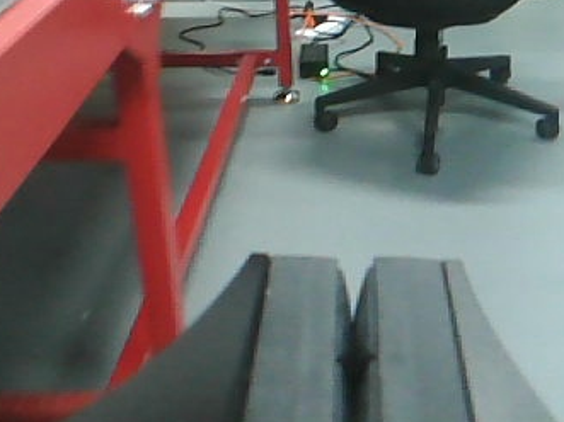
Along the viewing direction, how far away is the spot at pixel (92, 310) (cm)? Digits only.
Answer:
157
Distance of the spot at pixel (367, 159) relative to the spot at pixel (561, 152) (cm)? Digits only.
Answer:
48
Which has the lower depth value, the spot at pixel (368, 188) or the spot at pixel (41, 388)?
Answer:
spot at pixel (41, 388)
Distance of the spot at pixel (460, 2) from the lens (cm)? Digits only.
Answer:
174
how far away is the spot at pixel (413, 210) from the camera in this shot
(Unit: cm) Digits only.
Answer:
185
